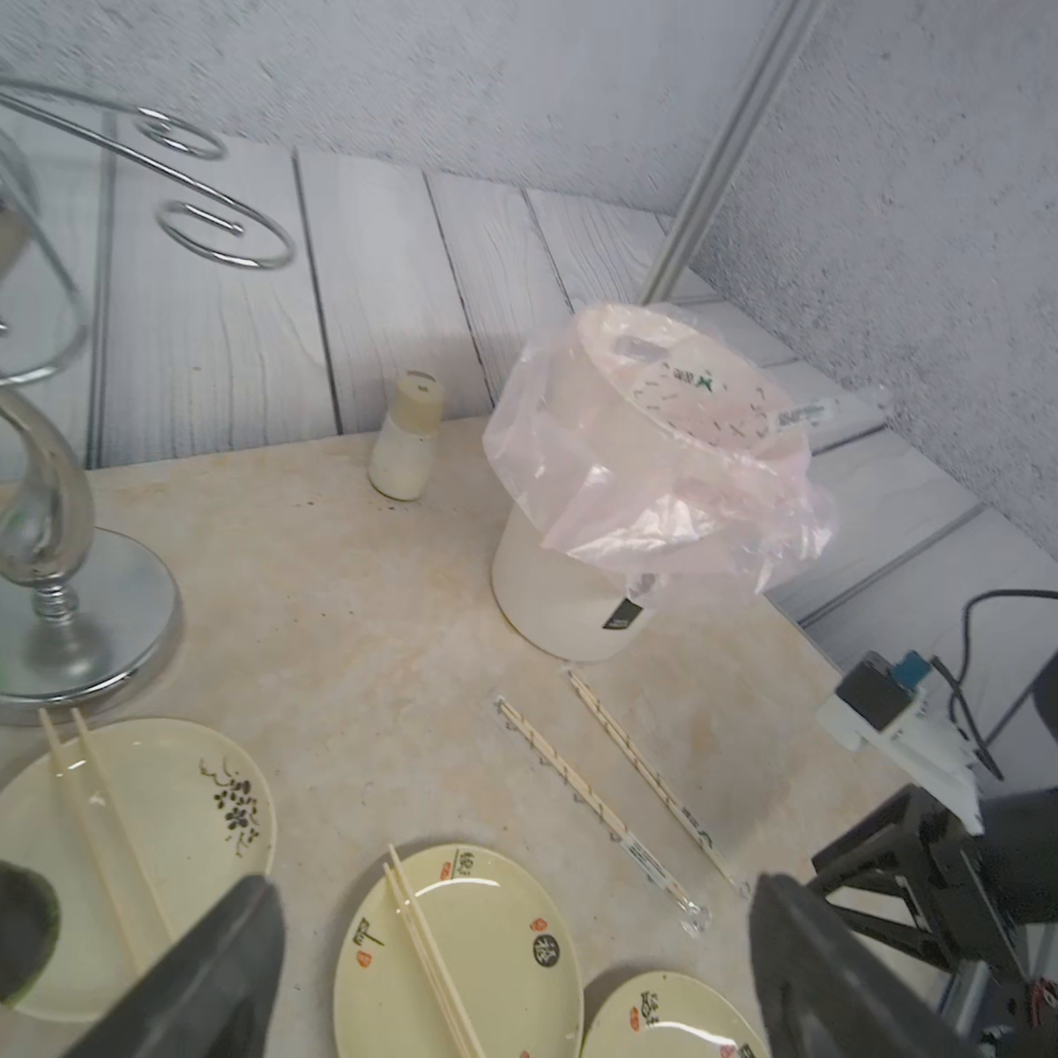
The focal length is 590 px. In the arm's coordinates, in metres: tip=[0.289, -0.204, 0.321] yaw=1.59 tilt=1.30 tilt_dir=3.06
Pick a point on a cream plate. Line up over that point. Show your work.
Cream plate: at (501, 931)
Going straight down, the gripper lands: below the picture
Gap right in the picture ≈ 0.110 m
Gap up in the picture ≈ 0.089 m
Picture right, in the arm's axes = (cos(yaw), sin(yaw)) = (cos(1.59), sin(1.59)) = (-0.019, 1.000)
Picture up, in the arm's axes = (-sin(yaw), cos(yaw)) = (-1.000, -0.019)
Move = gap right × picture right + gap up × picture up = 0.110 × (-0.019, 1.000) + 0.089 × (-1.000, -0.019) = (-0.091, 0.108) m
New position = tip + move = (0.289, -0.204) + (-0.091, 0.108) = (0.198, -0.096) m
Length of the move = √((-0.091)² + 0.108²) = 0.141 m
Lined up to begin with (within 0.02 m)? 0.141 ≥ 0.02, so no
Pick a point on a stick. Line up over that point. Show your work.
Stick: at (648, 861)
Going straight down, the gripper lands: below the picture
Gap right in the picture ≈ 0.229 m
Gap up in the picture ≈ 0.146 m
Picture right, in the arm's axes = (cos(yaw), sin(yaw)) = (cos(1.59), sin(1.59)) = (-0.019, 1.000)
Picture up, in the arm's axes = (-sin(yaw), cos(yaw)) = (-1.000, -0.019)
Move = gap right × picture right + gap up × picture up = 0.229 × (-0.019, 1.000) + 0.146 × (-1.000, -0.019) = (-0.150, 0.226) m
New position = tip + move = (0.289, -0.204) + (-0.150, 0.226) = (0.139, 0.022) m
Length of the move = √((-0.150)² + 0.226²) = 0.271 m
Lined up to begin with (within 0.02 m)? 0.271 ≥ 0.02, so no
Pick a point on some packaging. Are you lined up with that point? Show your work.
Packaging: at (648, 460)
Going straight down, the gripper lands: below the picture
Gap right in the picture ≈ 0.132 m
Gap up in the picture ≈ 0.286 m
Picture right, in the arm's axes = (cos(yaw), sin(yaw)) = (cos(1.59), sin(1.59)) = (-0.019, 1.000)
Picture up, in the arm's axes = (-sin(yaw), cos(yaw)) = (-1.000, -0.019)
Move = gap right × picture right + gap up × picture up = 0.132 × (-0.019, 1.000) + 0.286 × (-1.000, -0.019) = (-0.289, 0.127) m
New position = tip + move = (0.289, -0.204) + (-0.289, 0.127) = (0.000, -0.077) m
Length of the move = √((-0.289)² + 0.127²) = 0.316 m
Lined up (within 0.02 m)? 0.316 ≥ 0.02, so no
